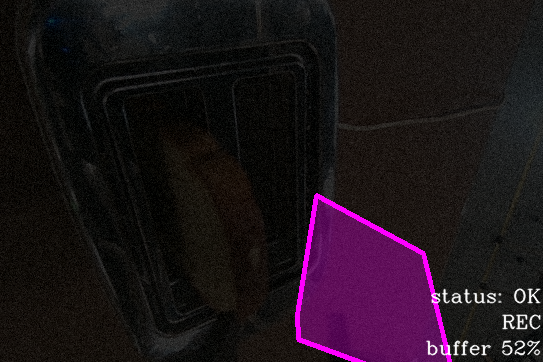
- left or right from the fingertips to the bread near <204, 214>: left
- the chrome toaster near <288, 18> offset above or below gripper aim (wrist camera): up by 145 mm
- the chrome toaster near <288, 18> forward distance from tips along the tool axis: 43 mm
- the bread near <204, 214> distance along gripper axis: 24 mm
